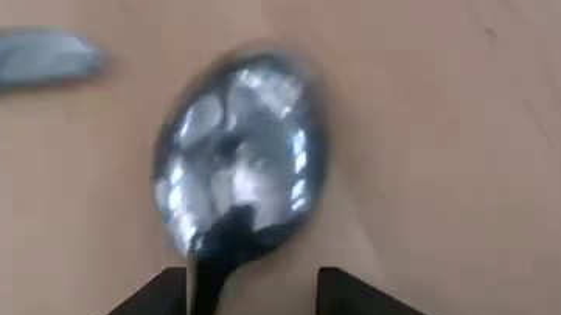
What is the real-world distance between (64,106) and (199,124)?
40 mm

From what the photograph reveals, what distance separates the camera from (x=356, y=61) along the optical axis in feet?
0.430

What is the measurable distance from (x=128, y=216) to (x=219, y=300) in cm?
3.0

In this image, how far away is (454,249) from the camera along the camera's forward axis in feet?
0.374

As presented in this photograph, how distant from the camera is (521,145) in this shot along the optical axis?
0.123m

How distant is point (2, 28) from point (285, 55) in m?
0.080

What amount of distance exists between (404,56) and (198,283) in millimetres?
74

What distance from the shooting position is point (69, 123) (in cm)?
12.5

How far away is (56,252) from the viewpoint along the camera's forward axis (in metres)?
0.113

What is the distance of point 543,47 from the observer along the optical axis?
0.132m

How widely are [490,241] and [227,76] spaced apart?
0.069 meters

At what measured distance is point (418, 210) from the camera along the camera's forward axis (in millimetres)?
117

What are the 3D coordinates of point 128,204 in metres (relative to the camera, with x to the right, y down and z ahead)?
(-0.037, 0.011, 0.118)

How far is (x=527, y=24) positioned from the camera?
0.440 feet

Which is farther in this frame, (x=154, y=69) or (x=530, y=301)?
(x=154, y=69)

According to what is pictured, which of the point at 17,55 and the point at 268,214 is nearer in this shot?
the point at 268,214

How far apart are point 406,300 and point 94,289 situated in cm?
7.0

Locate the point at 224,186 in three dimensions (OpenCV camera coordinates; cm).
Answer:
(-1.2, 0.7, 11.0)

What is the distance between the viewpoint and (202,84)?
0.403 ft

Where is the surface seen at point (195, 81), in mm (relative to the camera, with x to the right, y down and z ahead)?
(-22, -19, 128)
